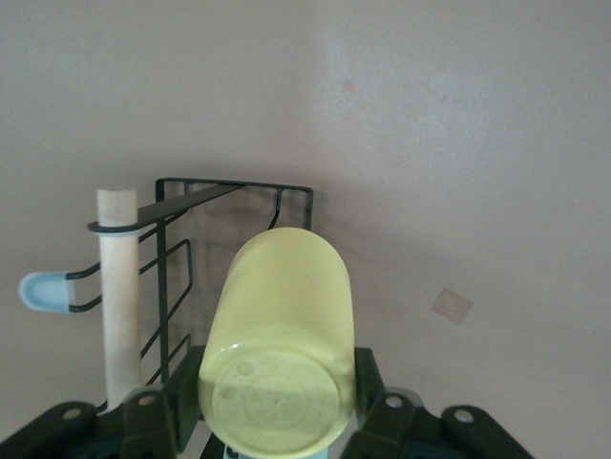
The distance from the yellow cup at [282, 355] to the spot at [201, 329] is 24 cm.
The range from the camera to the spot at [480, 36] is 27 cm.
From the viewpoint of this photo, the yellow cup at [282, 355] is 12 cm away.
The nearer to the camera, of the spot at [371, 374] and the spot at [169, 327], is the spot at [371, 374].
